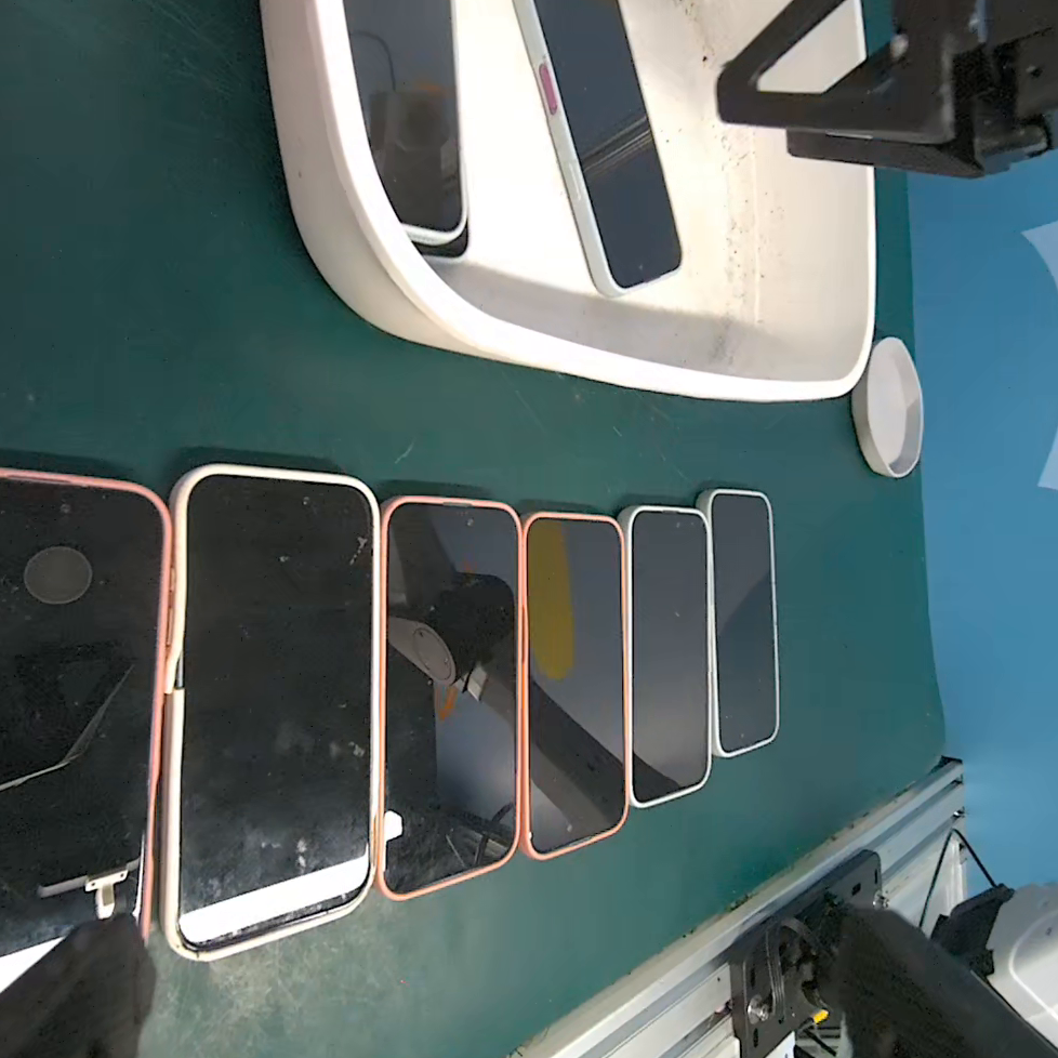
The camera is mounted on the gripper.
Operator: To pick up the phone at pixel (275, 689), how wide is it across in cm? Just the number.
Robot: 7.4
